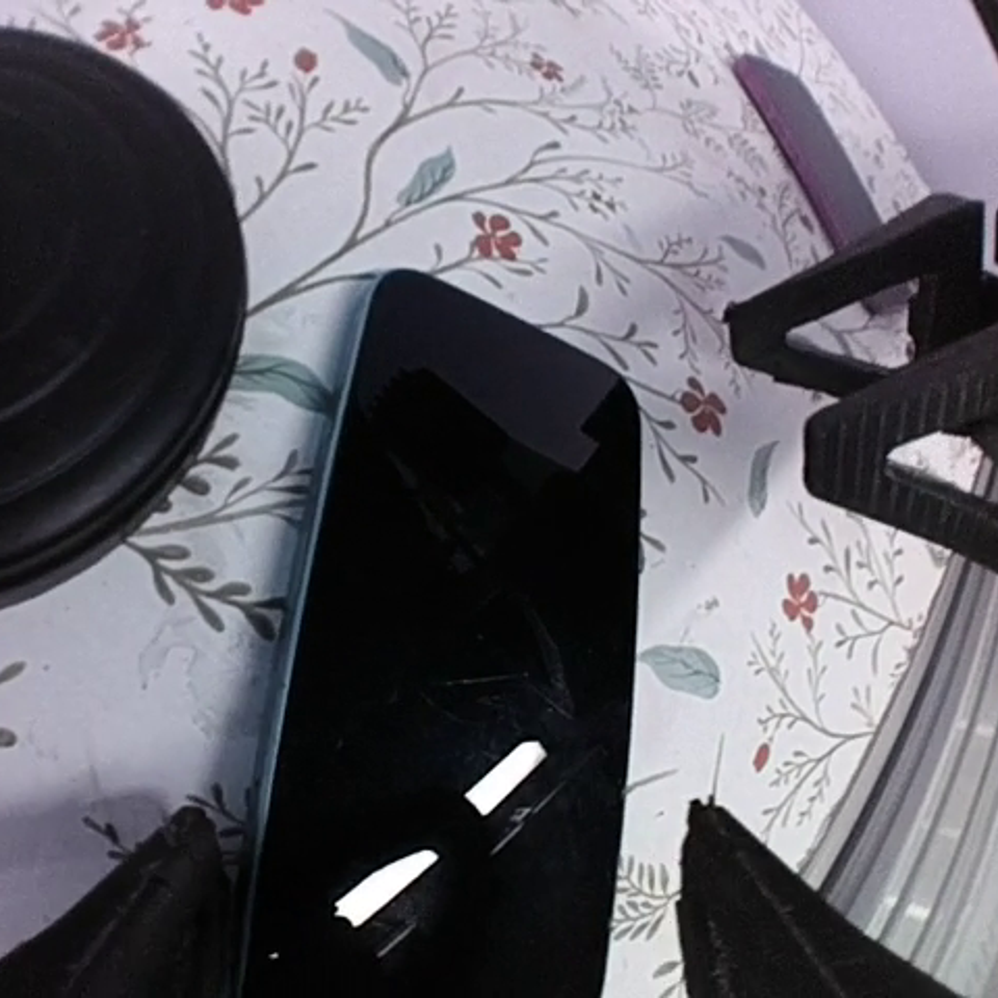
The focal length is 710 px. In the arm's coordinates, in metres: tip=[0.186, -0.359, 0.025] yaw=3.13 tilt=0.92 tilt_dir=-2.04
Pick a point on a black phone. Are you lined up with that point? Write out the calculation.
Black phone: at (443, 770)
Going straight down, the gripper lands at: (401, 834)
Gap right in the image: about 0.008 m
Gap up in the image: about 0.010 m
Image right, in the arm's axes = (cos(yaw), sin(yaw)) = (cos(3.13), sin(3.13)) = (-1.000, 0.012)
Image up, in the arm's axes = (-sin(yaw), cos(yaw)) = (-0.012, -1.000)
Move = gap right * image right + gap up * image up = 0.008 * (-1.000, 0.012) + 0.010 * (-0.012, -1.000) = (-0.008, -0.010) m
Target = tip + move = (0.186, -0.359) + (-0.008, -0.010) = (0.178, -0.369) m
Distance to move = sqrt((-0.008)^2 + (-0.010)^2) = 0.013 m
Lined up (within 0.02 m)? 0.013 < 0.02, so yes
